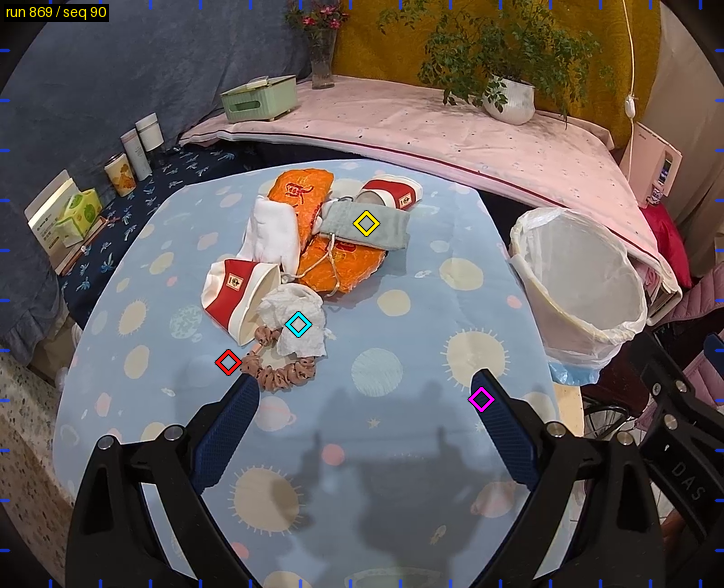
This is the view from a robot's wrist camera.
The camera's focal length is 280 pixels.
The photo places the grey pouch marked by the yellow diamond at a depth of thirty centimetres.
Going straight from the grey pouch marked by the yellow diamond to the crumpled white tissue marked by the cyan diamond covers fourteen centimetres.
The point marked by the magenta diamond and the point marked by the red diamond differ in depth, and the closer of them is the point marked by the magenta diamond.
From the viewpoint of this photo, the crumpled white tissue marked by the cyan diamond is twenty-four centimetres away.
